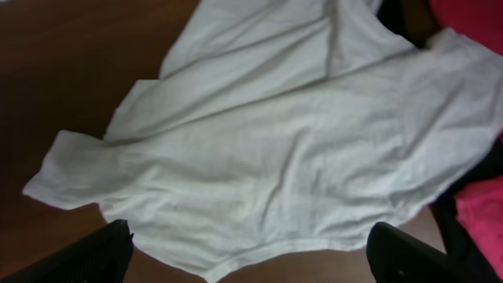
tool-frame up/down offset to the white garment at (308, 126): 7 cm down
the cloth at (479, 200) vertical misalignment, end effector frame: 12 cm down
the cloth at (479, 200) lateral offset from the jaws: 28 cm right
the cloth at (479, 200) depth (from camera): 31 cm
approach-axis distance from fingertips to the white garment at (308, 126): 29 cm
